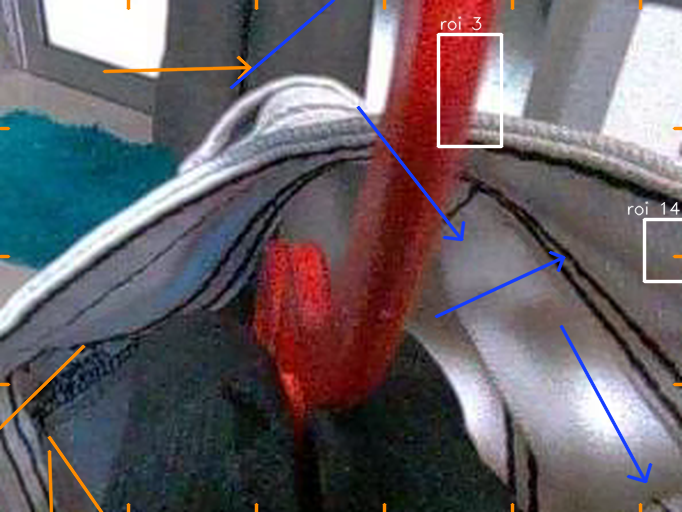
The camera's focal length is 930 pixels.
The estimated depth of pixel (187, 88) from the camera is 113.7 cm.
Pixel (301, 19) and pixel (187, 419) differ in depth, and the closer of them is pixel (187, 419).
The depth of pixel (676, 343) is 10.7 cm.
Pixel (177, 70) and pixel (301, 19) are 18.0 cm apart.
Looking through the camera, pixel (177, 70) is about 113.3 cm away.
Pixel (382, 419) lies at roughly 6.8 cm from the camera.
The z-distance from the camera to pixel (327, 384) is 7.0 cm.
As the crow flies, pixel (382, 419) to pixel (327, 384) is 0.5 cm.
